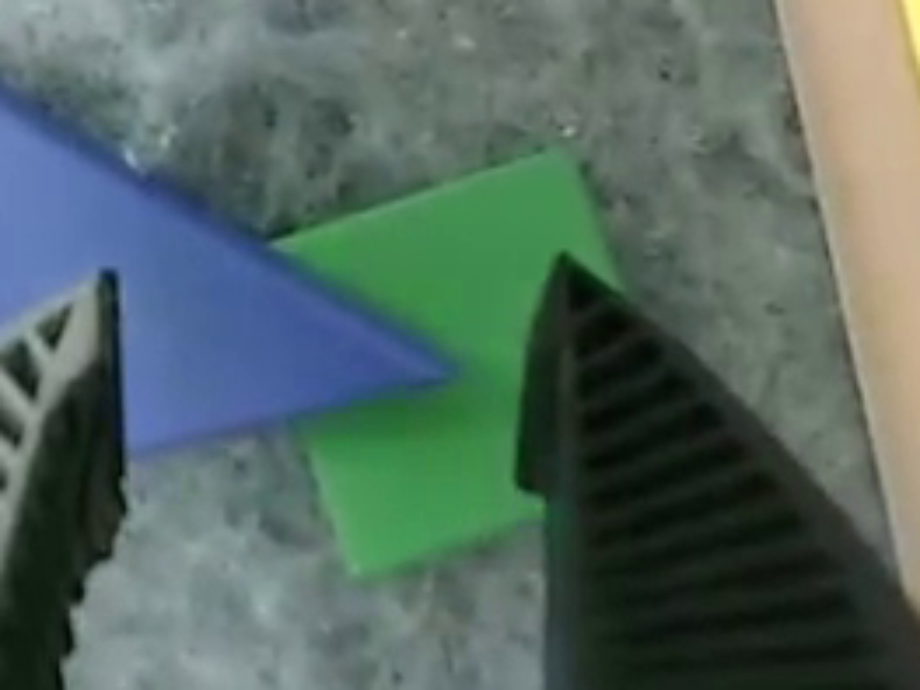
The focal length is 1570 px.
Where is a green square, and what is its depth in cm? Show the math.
Location: (466, 366)
Opposite edges: (409, 197), (516, 527)
Apparent span = sqrt((516 - 409)^2 + (527 - 197)^2) = 347 px
Actual span: about 3.5 cm
Depth = focal length * actual span / apparent span = 1570 * 3.5 / 347 = 15.8 cm
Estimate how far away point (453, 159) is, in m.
0.17
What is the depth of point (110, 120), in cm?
17.3
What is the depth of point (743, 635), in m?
0.09
